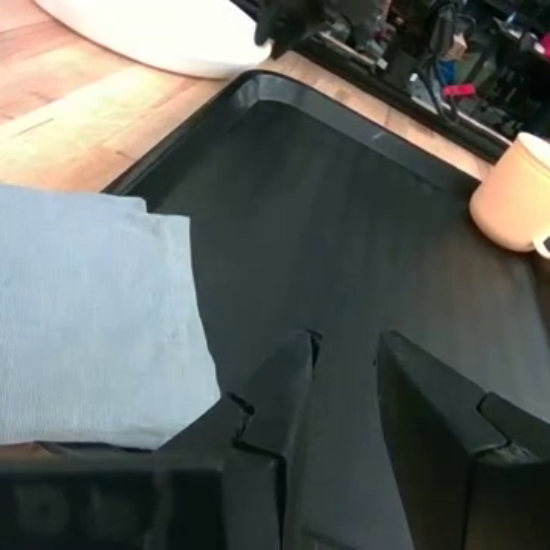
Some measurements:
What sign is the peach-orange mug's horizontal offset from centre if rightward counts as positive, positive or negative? positive
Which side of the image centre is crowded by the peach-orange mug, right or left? right
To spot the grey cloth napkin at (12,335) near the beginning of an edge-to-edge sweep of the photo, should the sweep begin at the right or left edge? left
